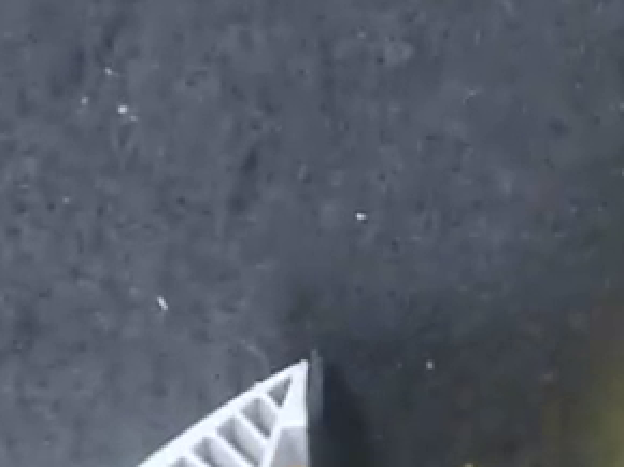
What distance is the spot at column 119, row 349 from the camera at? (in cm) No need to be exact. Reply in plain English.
From the viewpoint of this photo, the spot at column 119, row 349 is 12 centimeters away.

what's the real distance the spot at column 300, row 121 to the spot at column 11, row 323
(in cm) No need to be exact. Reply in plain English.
distance from the spot at column 300, row 121 to the spot at column 11, row 323 is roughly 4 centimeters

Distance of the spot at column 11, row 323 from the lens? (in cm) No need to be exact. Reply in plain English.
The spot at column 11, row 323 has a depth from the camera of 12 centimeters.

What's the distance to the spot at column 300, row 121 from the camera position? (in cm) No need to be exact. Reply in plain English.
Looking through the camera, the spot at column 300, row 121 is about 12 centimeters away.

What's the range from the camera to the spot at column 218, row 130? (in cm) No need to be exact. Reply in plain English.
The distance from the camera to the spot at column 218, row 130 is 12 centimeters.

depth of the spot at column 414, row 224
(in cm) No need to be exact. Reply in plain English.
By my estimate, the spot at column 414, row 224 is 12 centimeters from the camera.

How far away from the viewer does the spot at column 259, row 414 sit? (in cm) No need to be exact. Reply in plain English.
Relative to the camera, the spot at column 259, row 414 sits at a depth of 11 centimeters.

